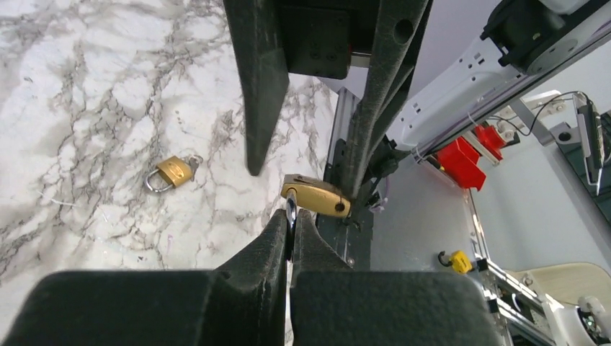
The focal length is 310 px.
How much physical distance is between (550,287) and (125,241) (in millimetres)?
2304

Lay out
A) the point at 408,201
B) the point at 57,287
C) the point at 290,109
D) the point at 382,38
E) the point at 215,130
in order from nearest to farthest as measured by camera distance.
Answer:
the point at 57,287 → the point at 382,38 → the point at 215,130 → the point at 290,109 → the point at 408,201

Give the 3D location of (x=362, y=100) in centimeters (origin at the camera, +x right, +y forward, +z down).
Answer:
(2.5, 14.4, -3.5)

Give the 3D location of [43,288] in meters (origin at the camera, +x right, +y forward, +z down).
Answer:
(-0.029, 0.033, 0.012)

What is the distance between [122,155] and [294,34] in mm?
303

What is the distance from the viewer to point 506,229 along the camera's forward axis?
241.0 cm

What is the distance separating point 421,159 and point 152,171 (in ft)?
2.455

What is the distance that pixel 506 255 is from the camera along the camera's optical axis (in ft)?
7.589

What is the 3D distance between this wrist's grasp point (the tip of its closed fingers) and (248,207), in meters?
0.319

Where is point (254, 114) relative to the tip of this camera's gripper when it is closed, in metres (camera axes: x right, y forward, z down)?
(-0.020, 0.009, -0.050)

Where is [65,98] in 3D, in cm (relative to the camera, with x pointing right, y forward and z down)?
(-29.1, 36.9, -9.3)

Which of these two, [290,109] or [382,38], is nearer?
[382,38]

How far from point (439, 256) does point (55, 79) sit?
0.758 meters

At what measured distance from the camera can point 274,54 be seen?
169 mm

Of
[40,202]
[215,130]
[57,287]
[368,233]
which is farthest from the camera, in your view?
[368,233]

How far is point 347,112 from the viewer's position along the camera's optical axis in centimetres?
80.1

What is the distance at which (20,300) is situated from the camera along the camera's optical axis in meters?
0.261

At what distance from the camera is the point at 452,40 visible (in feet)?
2.321

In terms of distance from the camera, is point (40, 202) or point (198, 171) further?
point (198, 171)

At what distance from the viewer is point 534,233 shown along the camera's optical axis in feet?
7.312

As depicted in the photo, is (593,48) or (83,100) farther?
(593,48)

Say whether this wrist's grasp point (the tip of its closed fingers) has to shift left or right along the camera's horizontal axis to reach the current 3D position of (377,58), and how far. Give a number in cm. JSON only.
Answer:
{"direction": "right", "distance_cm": 3.8}

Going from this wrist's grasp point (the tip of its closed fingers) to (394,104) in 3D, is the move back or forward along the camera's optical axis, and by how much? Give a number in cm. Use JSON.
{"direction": "forward", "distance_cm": 3.7}

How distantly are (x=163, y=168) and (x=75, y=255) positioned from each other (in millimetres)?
134

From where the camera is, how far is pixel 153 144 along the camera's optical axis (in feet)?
1.351

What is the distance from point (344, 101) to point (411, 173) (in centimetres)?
26.4

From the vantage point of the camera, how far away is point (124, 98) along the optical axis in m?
0.419
